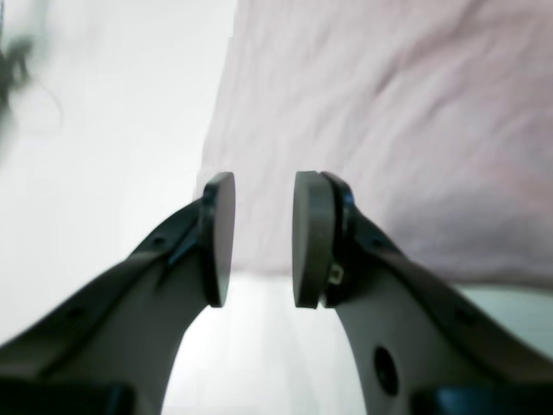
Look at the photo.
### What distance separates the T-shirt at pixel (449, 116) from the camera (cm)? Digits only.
20.8

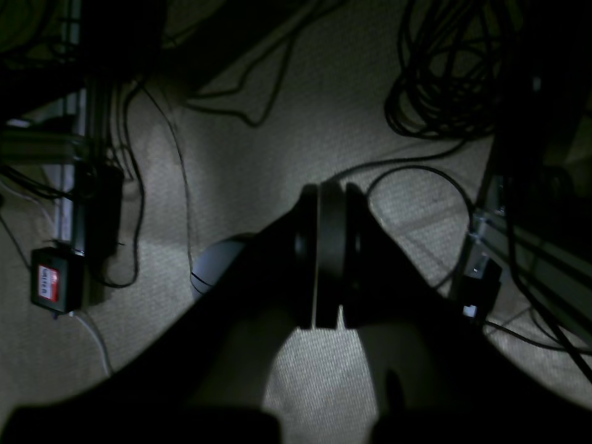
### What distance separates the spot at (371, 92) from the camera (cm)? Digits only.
54.4

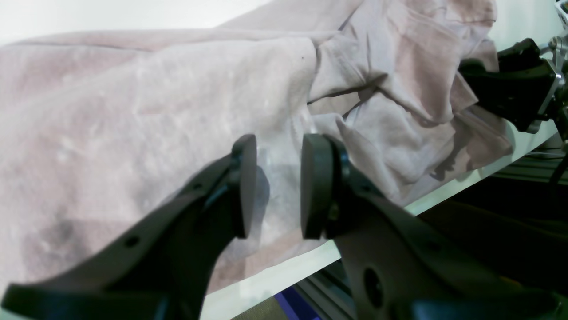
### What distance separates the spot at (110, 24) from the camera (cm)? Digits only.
14.9

